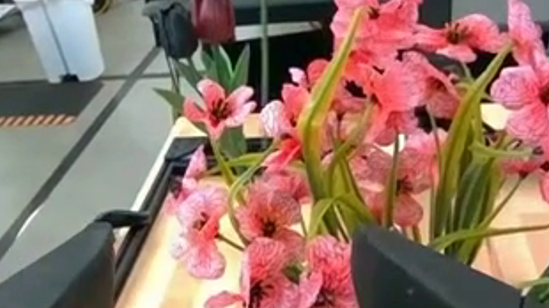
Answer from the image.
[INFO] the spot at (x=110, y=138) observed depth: 2700 millimeters
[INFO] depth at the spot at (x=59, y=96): 3179 millimeters
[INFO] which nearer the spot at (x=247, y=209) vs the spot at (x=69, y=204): the spot at (x=247, y=209)
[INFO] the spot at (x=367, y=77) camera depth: 222 millimeters
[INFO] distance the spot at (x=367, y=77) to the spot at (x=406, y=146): 38 millimeters
